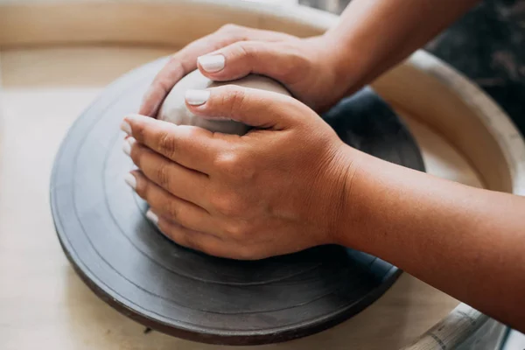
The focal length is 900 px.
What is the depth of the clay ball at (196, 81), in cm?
55.5
